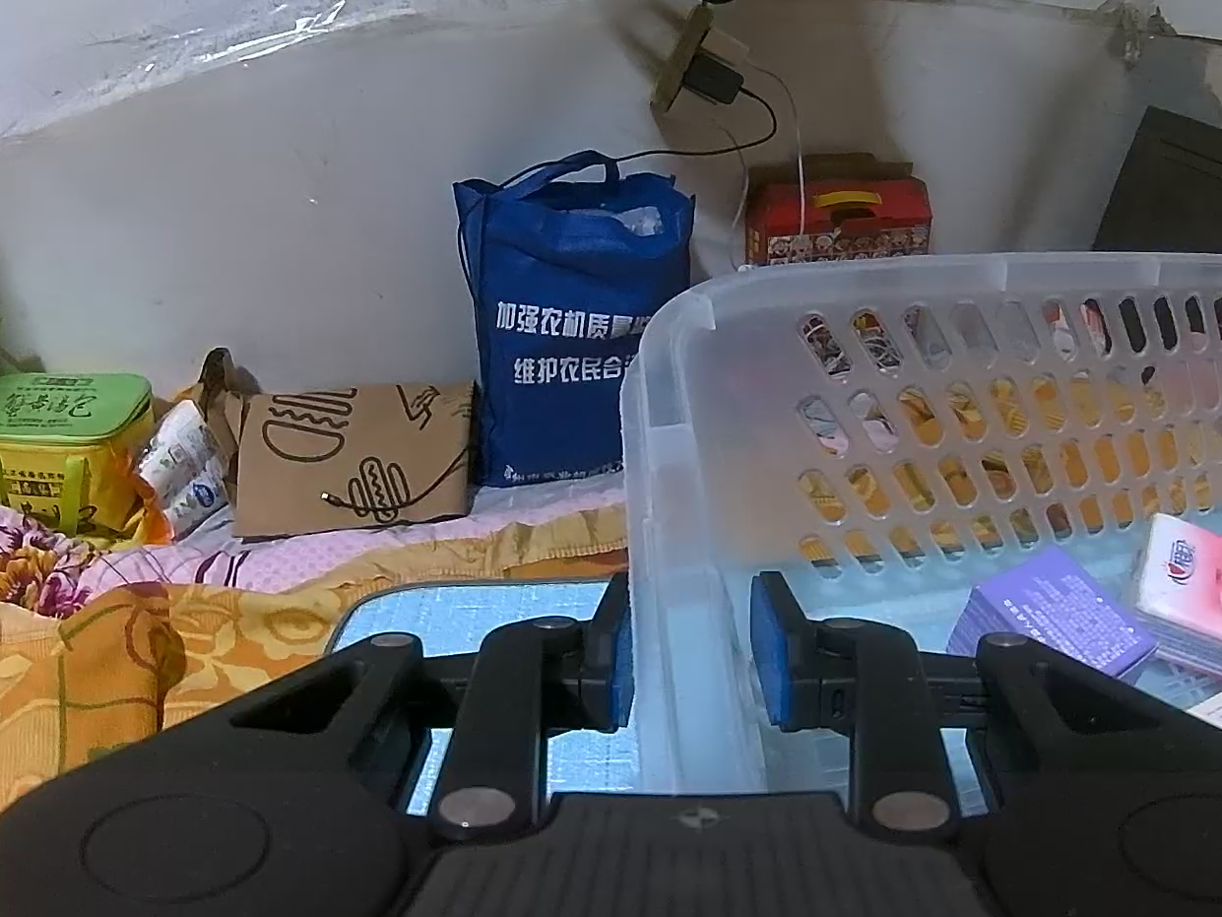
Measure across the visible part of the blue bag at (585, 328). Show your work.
Actual size ≈ 36.4 cm
Edge pixels: (569, 155), (599, 473)
Size in the image = √((599 − 569)² + (473 − 155)²) = 319 px
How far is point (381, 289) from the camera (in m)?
0.80
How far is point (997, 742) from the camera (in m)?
0.08
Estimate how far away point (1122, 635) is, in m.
0.17
